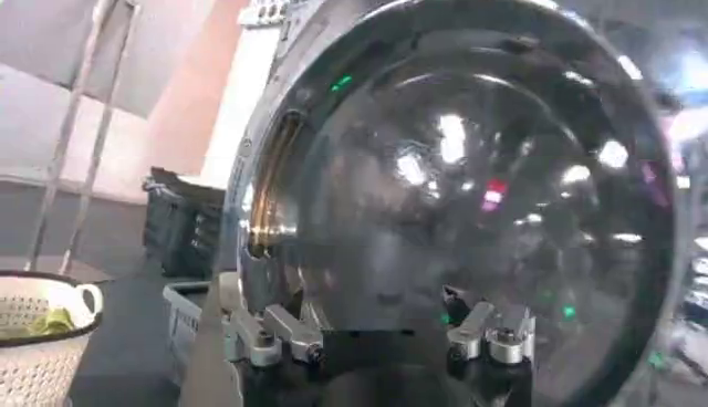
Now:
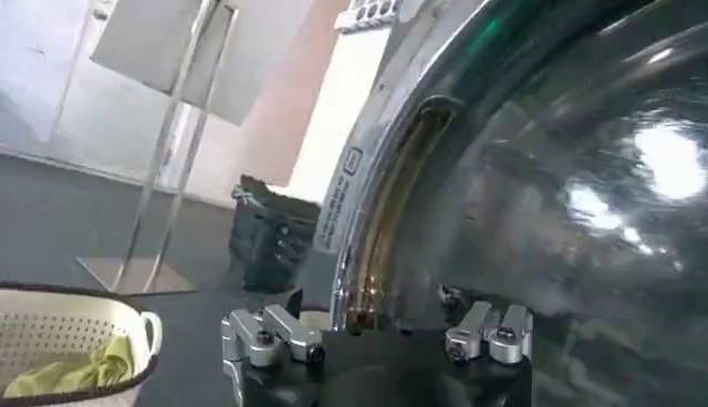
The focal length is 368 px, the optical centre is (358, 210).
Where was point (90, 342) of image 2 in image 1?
[24, 318]
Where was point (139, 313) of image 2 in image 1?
[75, 286]
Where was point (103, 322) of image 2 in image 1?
[36, 299]
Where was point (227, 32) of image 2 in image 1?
[129, 28]
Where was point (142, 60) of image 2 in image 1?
[36, 53]
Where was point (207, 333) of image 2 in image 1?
[133, 313]
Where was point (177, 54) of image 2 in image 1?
[76, 49]
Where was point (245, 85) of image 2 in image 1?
[151, 80]
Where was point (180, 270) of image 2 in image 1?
[94, 263]
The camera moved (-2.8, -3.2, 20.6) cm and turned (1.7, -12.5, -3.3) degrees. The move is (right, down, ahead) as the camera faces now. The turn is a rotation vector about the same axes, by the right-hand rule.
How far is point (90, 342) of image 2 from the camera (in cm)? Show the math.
Same point in image 1: (24, 318)
Lens distortion: small
With the camera's turn undone = (24, 318) rotated by (-1.7, 12.5, 3.3) degrees = (141, 298)
Disparity in x = 141 − 90 = 51 px
Pixels from centre = 141 − 358 = -217 px
Depth = (focal length × move right − pixels from centre × move ahead) / disparity = (368 × (-2.8) − (-217) × 20.6) / 51 = (-1030.4 − (-4470.2)) / 51 = 3439.8 / 51 = 67.4 cm
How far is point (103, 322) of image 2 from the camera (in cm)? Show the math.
Same point in image 1: (36, 299)
Lens distortion: small
With the camera's turn undone = (36, 299) rotated by (-1.7, 12.5, 3.3) degrees = (151, 283)
Disparity in x = 151 − 103 = 48 px
Pixels from centre = 151 − 358 = -207 px
Depth = (focal length × move right − pixels from centre × move ahead) / disparity = (368 × (-2.8) − (-207) × 20.6) / 48 = (-1030.4 − (-4264.2)) / 48 = 3233.8 / 48 = 67.4 cm
